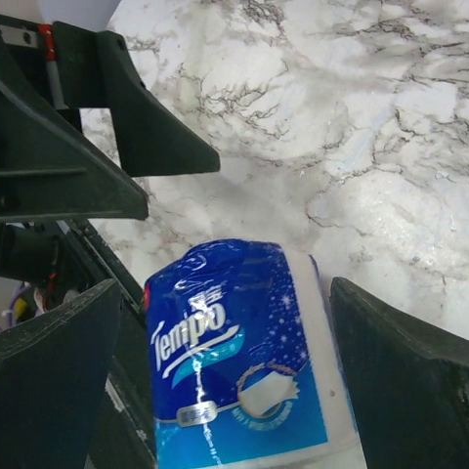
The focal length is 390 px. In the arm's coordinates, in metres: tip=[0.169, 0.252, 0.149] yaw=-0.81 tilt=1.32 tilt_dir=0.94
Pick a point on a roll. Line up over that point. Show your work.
Roll: at (249, 390)
Going straight down, the gripper lands at: (307, 315)
Gap right in the picture ≈ -0.017 m
Gap up in the picture ≈ -0.036 m
Picture right, in the arm's axes = (cos(yaw), sin(yaw)) = (cos(-0.81), sin(-0.81)) = (0.689, -0.724)
Picture up, in the arm's axes = (-sin(yaw), cos(yaw)) = (0.724, 0.689)
Move = gap right × picture right + gap up × picture up = -0.017 × (0.689, -0.724) + (-0.036) × (0.724, 0.689) = (-0.038, -0.012) m
Target = tip + move = (0.169, 0.252) + (-0.038, -0.012) = (0.131, 0.240) m
Distance to move = √((-0.038)² + (-0.012)²) = 0.040 m
Lined up before the move (within 0.02 m)? 0.040 ≥ 0.02, so no
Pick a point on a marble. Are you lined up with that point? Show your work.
Marble: at (377, 129)
Going straight down, the gripper lands at: (307, 315)
Gap right in the picture ≈ 0.041 m
Gap up in the picture ≈ 0.140 m
Picture right, in the arm's axes = (cos(yaw), sin(yaw)) = (cos(-0.81), sin(-0.81)) = (0.689, -0.724)
Picture up, in the arm's axes = (-sin(yaw), cos(yaw)) = (0.724, 0.689)
Move = gap right × picture right + gap up × picture up = 0.041 × (0.689, -0.724) + 0.140 × (0.724, 0.689) = (0.130, 0.067) m
Target = tip + move = (0.169, 0.252) + (0.130, 0.067) = (0.299, 0.319) m
Distance to move = √(0.130² + 0.067²) = 0.146 m
Lined up (within 0.02 m)? 0.146 ≥ 0.02, so no
